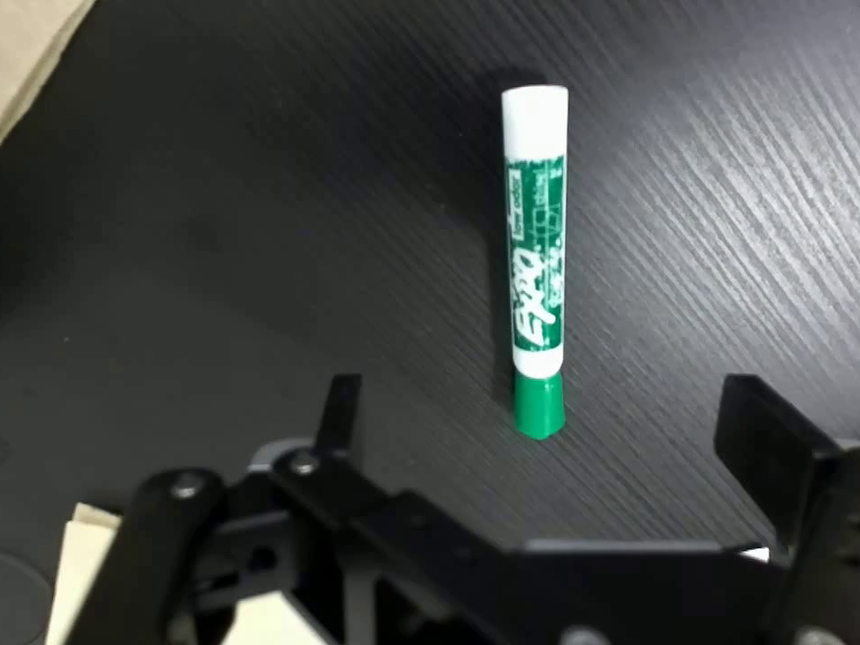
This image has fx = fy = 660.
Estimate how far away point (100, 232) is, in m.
0.212
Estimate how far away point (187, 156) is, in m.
0.201
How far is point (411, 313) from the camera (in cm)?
22.7
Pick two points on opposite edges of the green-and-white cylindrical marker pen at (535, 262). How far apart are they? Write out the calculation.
Actual size ≈ 1.7 cm
Endpoints: (509, 262), (564, 262)
Size in pixels = 564 - 509 = 55 px
